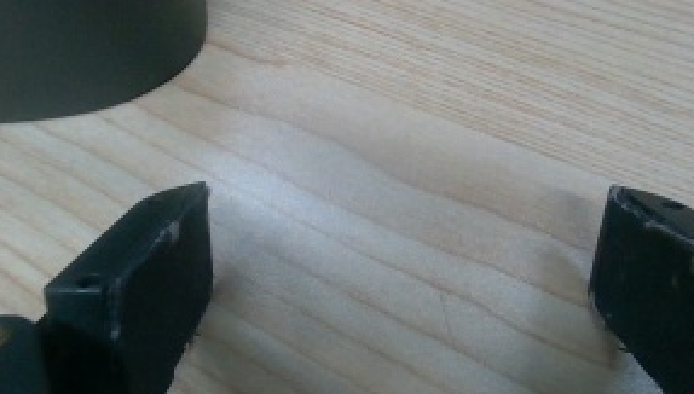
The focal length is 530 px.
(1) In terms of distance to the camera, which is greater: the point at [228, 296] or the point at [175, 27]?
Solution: The point at [175, 27]
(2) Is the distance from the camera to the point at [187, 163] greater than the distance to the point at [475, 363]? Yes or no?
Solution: Yes
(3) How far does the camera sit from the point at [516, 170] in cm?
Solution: ~14.0 centimeters
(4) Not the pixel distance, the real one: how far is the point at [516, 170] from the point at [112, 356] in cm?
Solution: ~10.9 centimeters
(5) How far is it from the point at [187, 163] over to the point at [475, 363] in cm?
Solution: ~8.9 centimeters
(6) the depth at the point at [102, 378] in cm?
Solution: ~6.7 centimeters
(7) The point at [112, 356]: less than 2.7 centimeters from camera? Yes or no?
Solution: No
